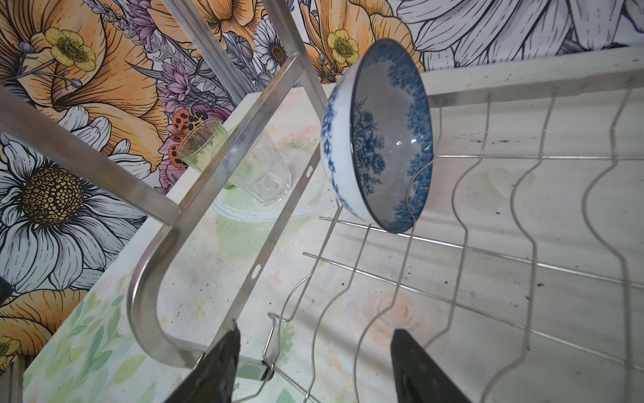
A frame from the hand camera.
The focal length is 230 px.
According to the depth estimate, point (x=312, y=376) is 19.9 cm from the camera.
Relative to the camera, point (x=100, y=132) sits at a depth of 46.1 cm.
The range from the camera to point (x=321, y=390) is 19.0 cm.
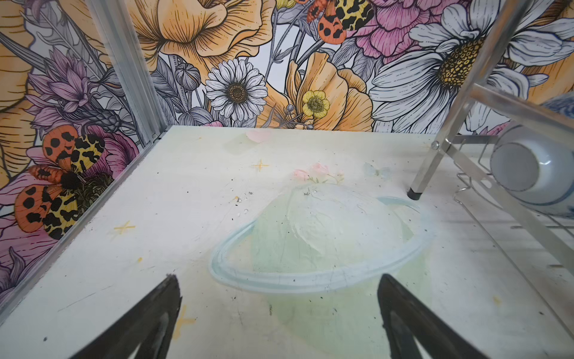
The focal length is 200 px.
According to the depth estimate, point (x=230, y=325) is 17.4 cm from the camera.
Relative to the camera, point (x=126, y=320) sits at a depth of 6.6 cm.
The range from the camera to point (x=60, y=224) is 28.1 cm.
